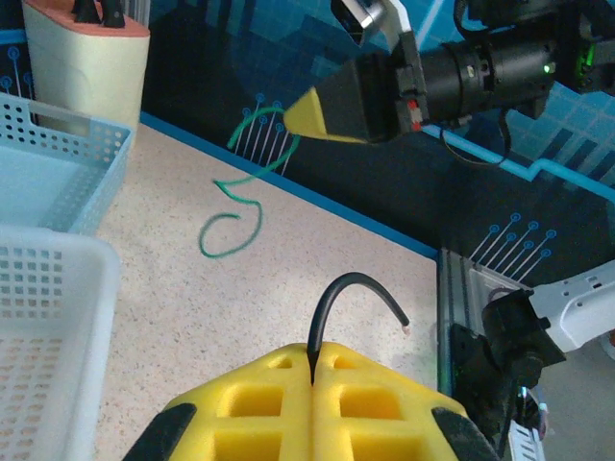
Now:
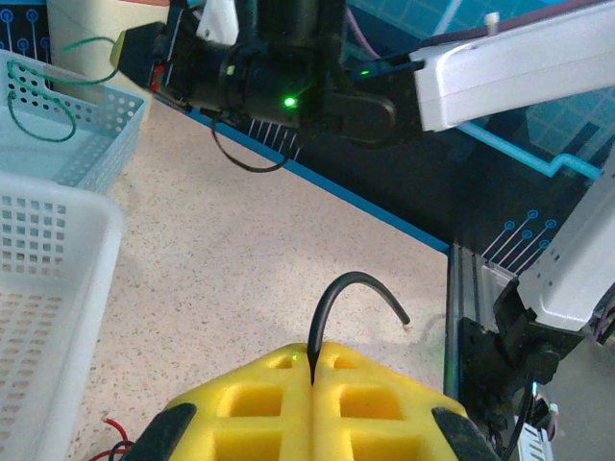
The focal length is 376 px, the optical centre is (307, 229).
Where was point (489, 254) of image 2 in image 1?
[476, 256]
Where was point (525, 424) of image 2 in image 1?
[515, 426]
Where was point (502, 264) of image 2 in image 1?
[489, 266]
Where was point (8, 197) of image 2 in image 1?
[4, 248]
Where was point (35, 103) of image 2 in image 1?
[21, 139]
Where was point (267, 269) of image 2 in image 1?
[261, 291]
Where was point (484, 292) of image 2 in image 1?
[473, 296]
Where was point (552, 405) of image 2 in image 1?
[541, 405]
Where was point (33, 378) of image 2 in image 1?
[40, 424]
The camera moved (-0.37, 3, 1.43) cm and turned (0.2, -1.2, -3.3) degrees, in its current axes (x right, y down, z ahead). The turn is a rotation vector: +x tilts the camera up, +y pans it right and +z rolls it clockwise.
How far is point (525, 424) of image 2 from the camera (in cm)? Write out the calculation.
In image 1: (515, 426)
Lens distortion: small
Corrected for the turn = (515, 426) rotated by (-0.2, 1.2, 3.3) degrees = (514, 442)
Shift in y = 442 - 424 = 18 px
Pixels from centre = 442 - 229 = 213 px
Depth = (focal length * move down - pixels from centre * move ahead) / shift = (376 * 3 - 213 * 1.43) / 18 = (1128 - 304.59) / 18 = 823.41 / 18 = 45.7 cm
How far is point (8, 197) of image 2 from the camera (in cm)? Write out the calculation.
In image 1: (4, 248)
Lens distortion: small
Corrected for the turn = (4, 248) rotated by (-0.2, 1.2, 3.3) degrees = (16, 232)
Shift in y = 232 - 197 = 35 px
Pixels from centre = 232 - 229 = 3 px
Depth = (focal length * move down - pixels from centre * move ahead) / shift = (376 * 3 - 3 * 1.43) / 35 = (1128 - 4.29) / 35 = 1123.71 / 35 = 32.1 cm
